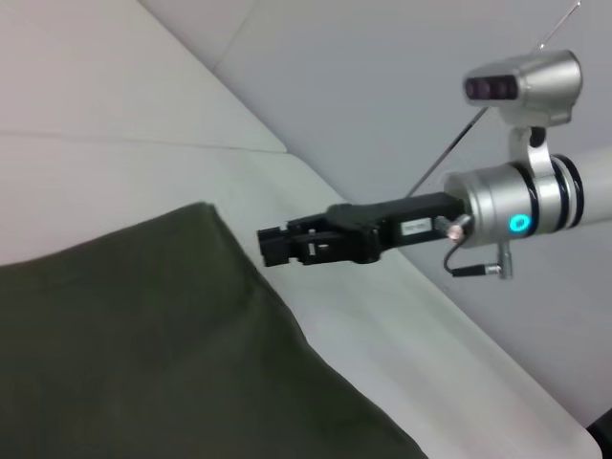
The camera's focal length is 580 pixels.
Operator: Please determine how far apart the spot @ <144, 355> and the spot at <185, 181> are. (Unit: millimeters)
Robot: 265 millimetres
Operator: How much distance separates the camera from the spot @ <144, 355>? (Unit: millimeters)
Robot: 353 millimetres
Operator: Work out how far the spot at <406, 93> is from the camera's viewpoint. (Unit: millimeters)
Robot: 822 millimetres
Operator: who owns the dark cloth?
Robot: i can't tell from the photo who owns it.
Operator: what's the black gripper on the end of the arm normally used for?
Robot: grabbing and holding things
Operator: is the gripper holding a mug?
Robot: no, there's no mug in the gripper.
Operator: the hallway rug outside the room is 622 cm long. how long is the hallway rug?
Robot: 622 cm
